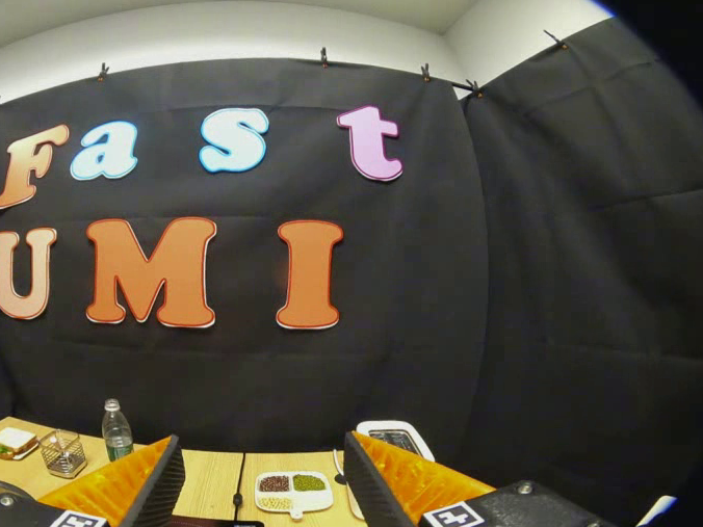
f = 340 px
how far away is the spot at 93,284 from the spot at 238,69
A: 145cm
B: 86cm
B
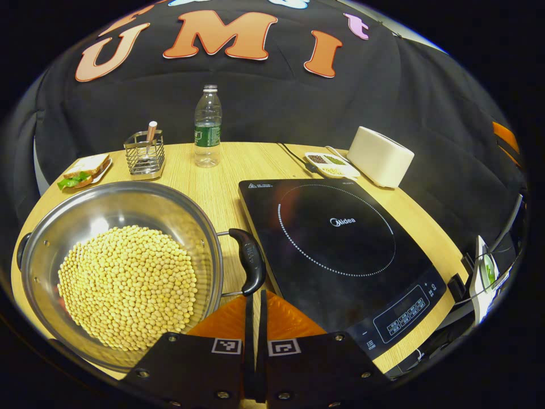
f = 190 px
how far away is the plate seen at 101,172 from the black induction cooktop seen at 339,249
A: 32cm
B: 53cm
B
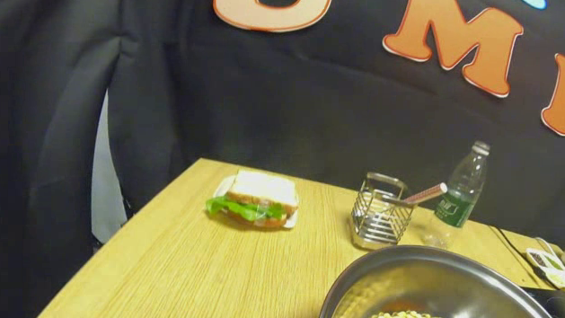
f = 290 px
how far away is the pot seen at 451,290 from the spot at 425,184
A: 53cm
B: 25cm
A
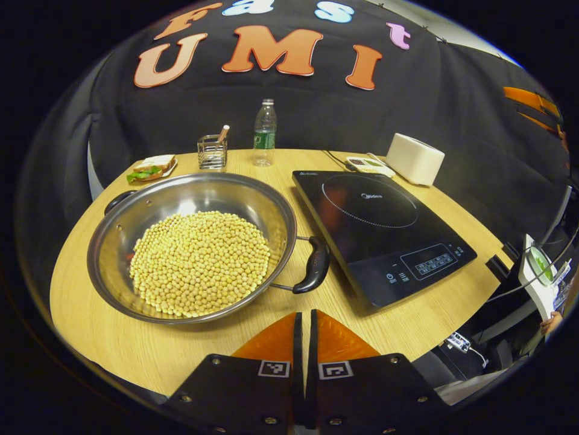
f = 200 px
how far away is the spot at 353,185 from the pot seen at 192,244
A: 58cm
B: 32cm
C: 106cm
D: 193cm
B
